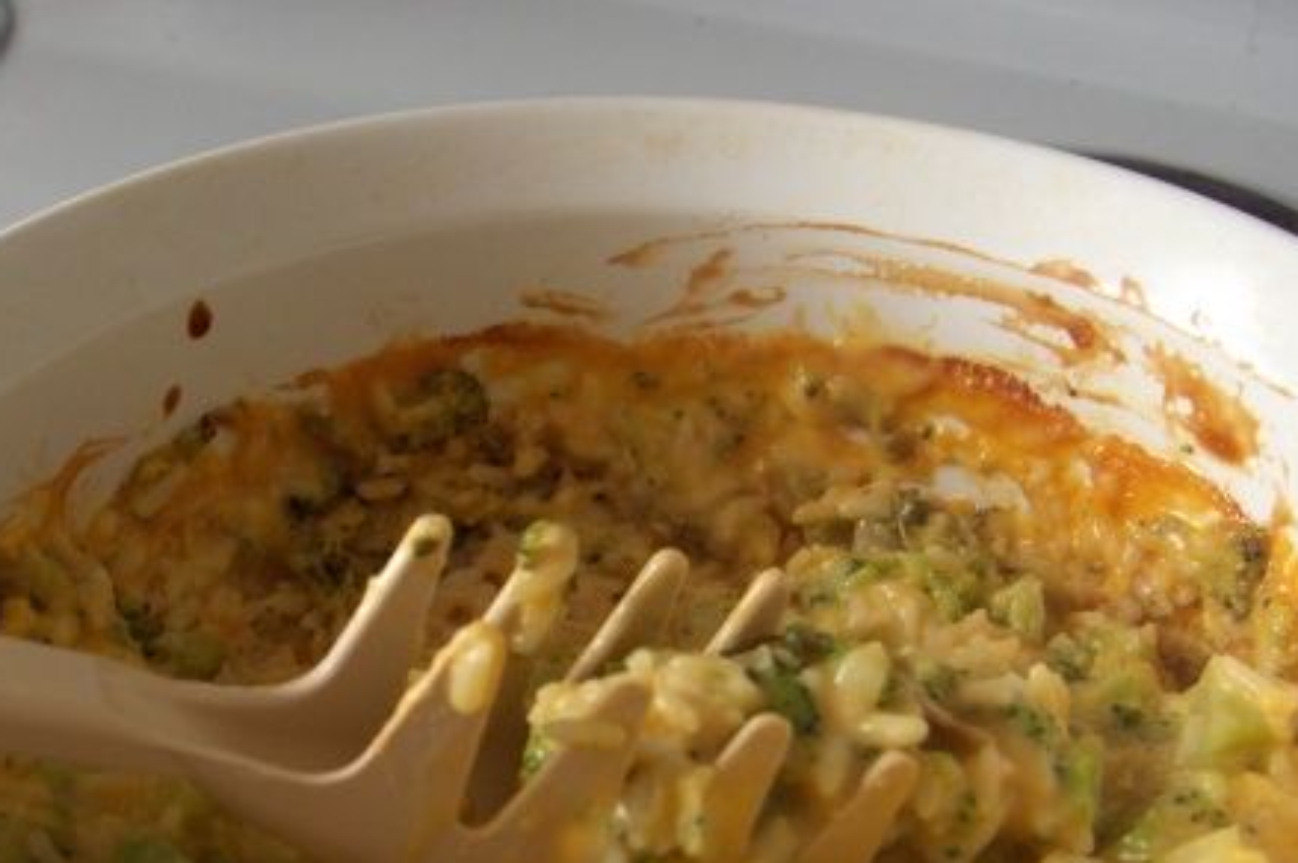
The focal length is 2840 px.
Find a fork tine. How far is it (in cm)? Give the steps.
Pixel: (524, 639)
Opposite edges: (480, 820), (554, 530)
Apparent size = √((554 - 480)² + (820 - 530)²) = 299 px
Physical size ≈ 3.6 cm
Distance from the camera = focal length × physical size / apparent size = 2840 × 3.6 / 299 = 34.2 cm
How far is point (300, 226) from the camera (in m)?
0.393
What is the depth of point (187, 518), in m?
0.397
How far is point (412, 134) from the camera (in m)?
0.395
